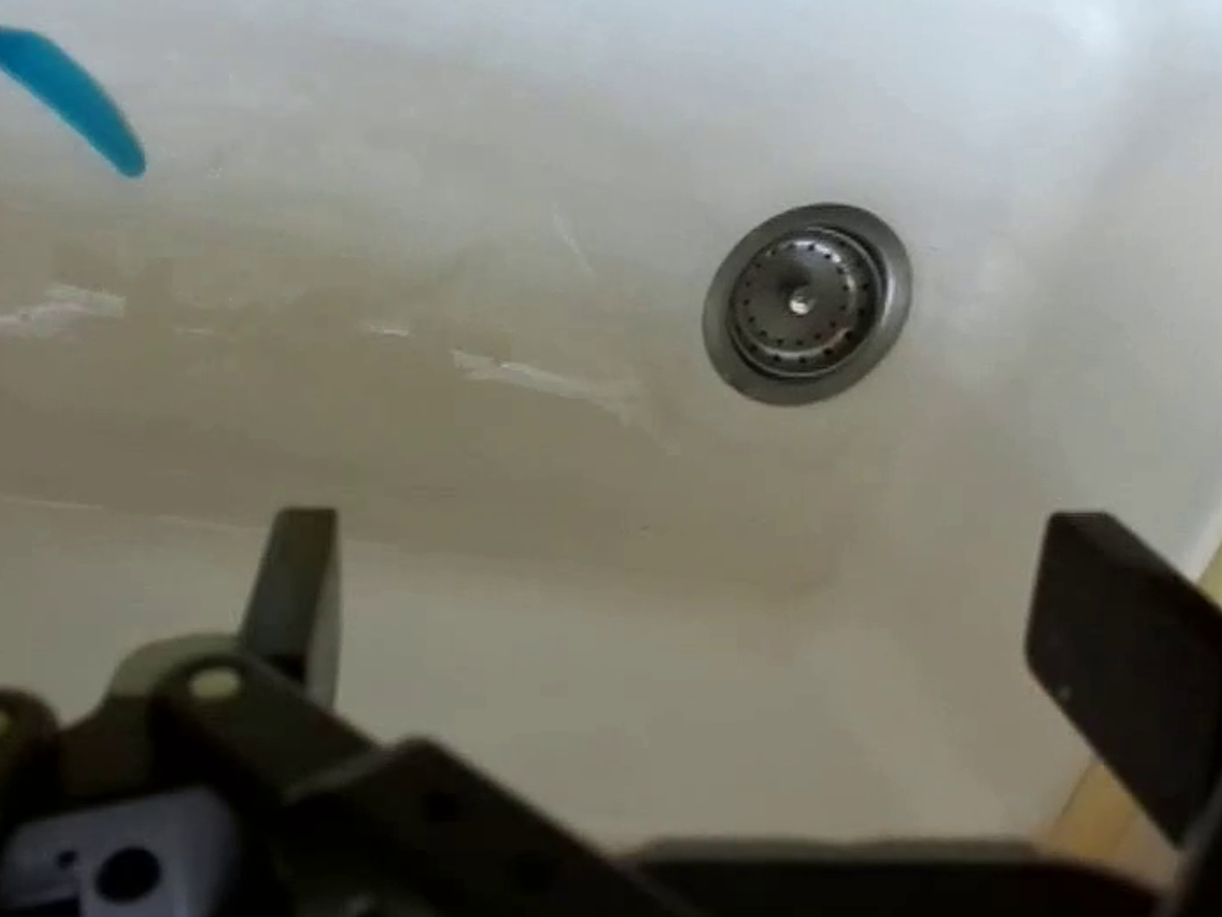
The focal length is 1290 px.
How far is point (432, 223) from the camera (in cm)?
61.5
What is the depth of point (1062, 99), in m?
0.623
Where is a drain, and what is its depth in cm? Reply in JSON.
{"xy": [806, 304], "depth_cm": 67.3}
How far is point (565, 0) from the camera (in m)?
0.572
